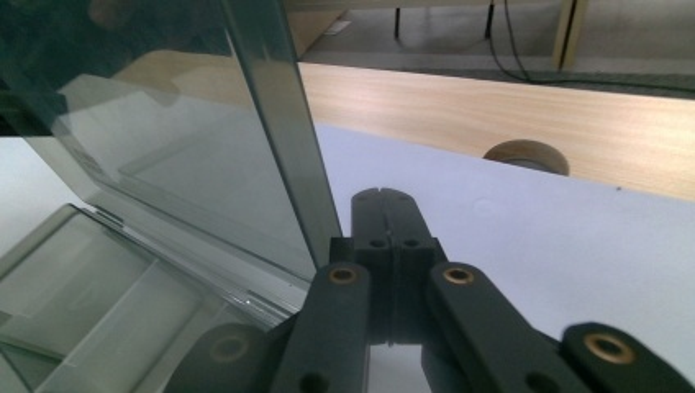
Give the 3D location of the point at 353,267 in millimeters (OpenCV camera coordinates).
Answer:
(1, 15, 73)

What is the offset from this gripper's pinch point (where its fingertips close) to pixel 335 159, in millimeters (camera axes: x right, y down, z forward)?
(-17, -30, 123)

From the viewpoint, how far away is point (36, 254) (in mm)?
201

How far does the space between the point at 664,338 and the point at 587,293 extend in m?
0.026

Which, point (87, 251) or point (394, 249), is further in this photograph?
point (87, 251)

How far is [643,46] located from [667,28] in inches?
4.82

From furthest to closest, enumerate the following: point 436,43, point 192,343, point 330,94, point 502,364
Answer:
point 436,43
point 330,94
point 192,343
point 502,364

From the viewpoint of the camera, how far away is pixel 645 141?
20.9cm

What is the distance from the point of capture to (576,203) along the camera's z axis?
0.172 m

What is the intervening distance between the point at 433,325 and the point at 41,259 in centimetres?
23.3

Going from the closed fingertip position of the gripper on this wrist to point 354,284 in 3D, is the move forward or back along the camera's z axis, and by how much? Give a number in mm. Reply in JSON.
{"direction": "back", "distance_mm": 45}

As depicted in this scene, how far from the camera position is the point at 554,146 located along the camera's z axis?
8.82 inches

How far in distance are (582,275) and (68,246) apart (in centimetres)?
27.3

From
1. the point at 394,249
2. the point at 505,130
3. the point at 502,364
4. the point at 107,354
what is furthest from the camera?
the point at 505,130

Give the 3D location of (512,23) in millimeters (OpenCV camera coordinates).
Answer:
(711, -741, 1522)

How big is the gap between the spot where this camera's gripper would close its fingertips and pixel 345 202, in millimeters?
99

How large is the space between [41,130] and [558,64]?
1.456m

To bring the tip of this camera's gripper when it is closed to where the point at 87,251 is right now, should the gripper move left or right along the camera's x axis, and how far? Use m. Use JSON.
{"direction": "left", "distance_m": 0.140}

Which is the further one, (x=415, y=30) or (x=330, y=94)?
(x=415, y=30)

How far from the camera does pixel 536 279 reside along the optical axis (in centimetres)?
15.4

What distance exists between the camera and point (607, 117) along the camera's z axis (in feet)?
0.749

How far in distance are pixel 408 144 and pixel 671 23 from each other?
1615 mm

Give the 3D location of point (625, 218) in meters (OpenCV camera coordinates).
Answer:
(0.127, 0.010, 0.161)

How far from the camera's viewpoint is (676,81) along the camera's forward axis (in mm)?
1097

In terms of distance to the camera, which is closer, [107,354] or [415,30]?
[107,354]

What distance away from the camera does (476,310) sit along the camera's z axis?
0.060 m

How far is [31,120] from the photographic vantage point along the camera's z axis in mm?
189
